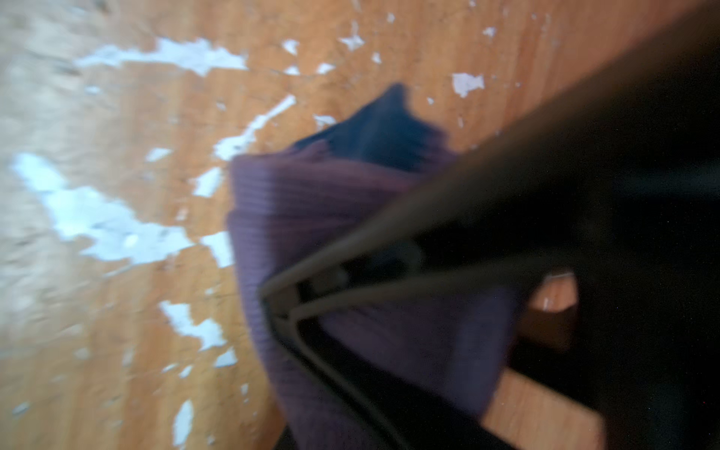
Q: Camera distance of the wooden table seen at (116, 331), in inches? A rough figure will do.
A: 3 in.
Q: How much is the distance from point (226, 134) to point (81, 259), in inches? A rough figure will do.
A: 2 in.
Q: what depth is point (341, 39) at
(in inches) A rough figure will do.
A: 3 in.
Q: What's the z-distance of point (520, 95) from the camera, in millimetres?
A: 130 mm.
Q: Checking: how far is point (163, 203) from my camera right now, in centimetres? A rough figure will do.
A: 7 cm.
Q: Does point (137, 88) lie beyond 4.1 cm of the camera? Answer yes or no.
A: Yes.
